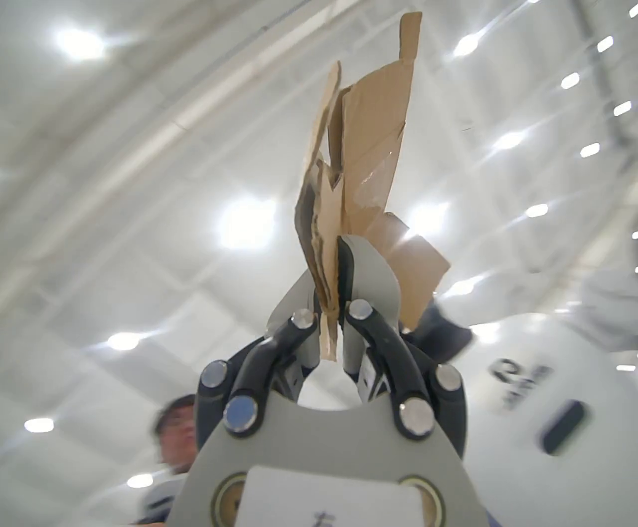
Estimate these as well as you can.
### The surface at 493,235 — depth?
~465 cm

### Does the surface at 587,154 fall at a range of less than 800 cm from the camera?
yes

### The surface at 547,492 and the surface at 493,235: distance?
~538 cm

